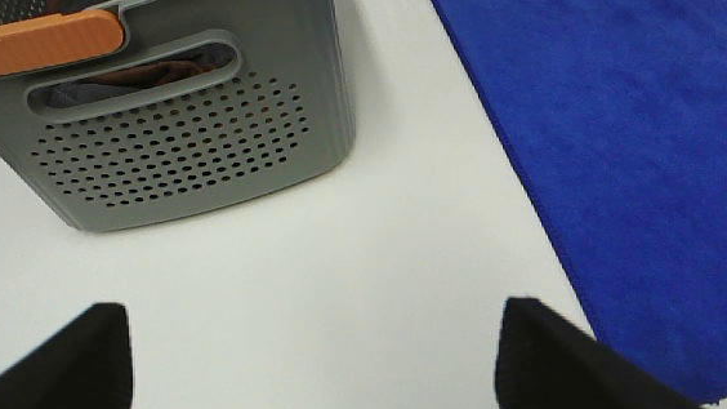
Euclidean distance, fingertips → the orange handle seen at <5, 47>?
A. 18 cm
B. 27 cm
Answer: B. 27 cm
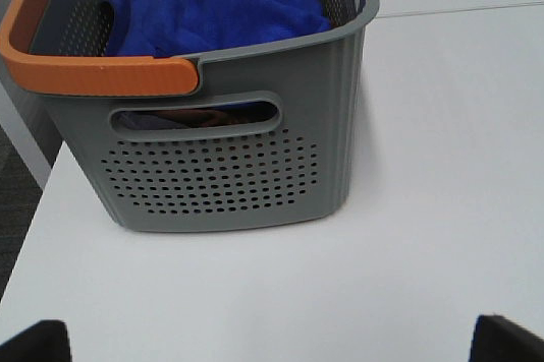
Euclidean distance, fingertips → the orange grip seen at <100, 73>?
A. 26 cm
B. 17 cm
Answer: A. 26 cm
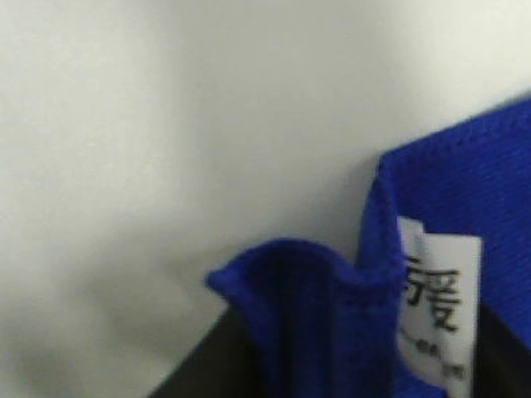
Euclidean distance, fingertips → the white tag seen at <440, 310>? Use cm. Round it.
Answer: 3 cm
